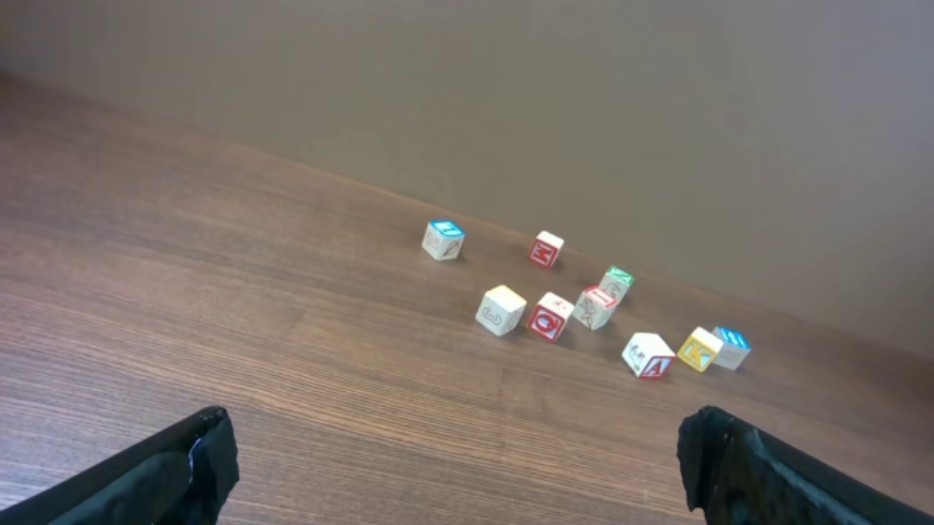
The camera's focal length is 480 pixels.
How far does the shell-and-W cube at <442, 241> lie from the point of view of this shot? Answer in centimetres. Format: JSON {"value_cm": 49.6}
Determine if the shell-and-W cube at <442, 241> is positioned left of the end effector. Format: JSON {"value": true}
